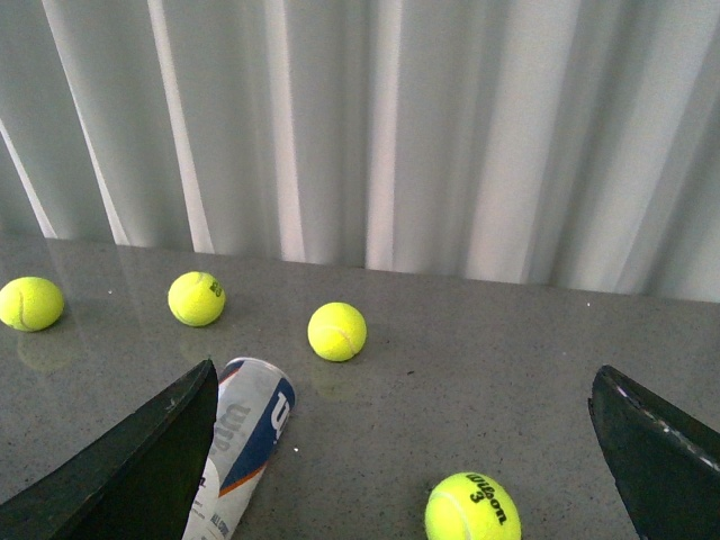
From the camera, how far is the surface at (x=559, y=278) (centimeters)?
72.0 centimetres

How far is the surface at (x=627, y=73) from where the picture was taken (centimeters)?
55.2 centimetres

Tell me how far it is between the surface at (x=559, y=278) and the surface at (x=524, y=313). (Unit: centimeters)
14.1 centimetres

